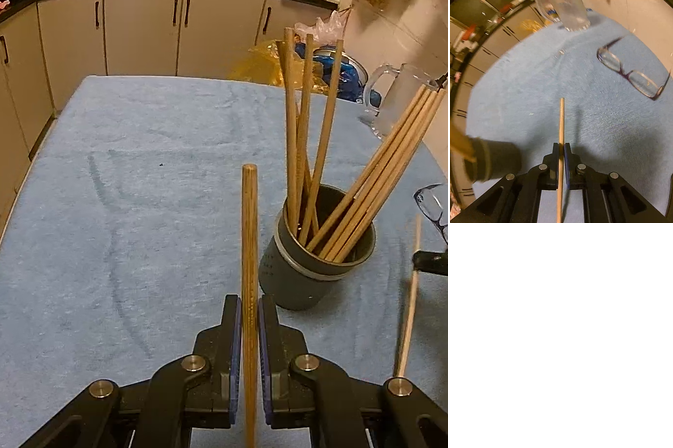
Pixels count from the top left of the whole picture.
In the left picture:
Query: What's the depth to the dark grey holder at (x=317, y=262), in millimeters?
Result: 211mm
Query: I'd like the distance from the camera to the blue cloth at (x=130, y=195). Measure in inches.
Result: 13in
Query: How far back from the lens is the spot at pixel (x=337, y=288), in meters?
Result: 0.30m
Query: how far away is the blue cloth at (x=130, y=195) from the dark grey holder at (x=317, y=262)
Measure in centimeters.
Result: 22cm
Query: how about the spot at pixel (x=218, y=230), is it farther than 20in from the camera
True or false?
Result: false
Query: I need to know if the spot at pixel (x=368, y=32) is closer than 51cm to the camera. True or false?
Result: false
